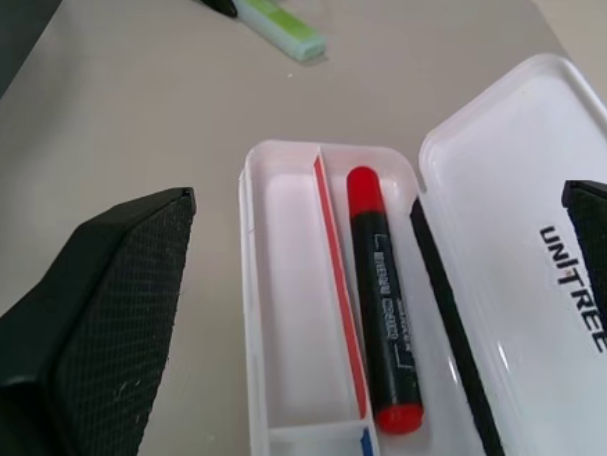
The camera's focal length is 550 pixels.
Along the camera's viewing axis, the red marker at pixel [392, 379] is 20 centimeters out.
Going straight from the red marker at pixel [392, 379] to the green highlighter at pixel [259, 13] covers 25 centimeters.
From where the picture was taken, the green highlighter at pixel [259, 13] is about 36 centimeters away.
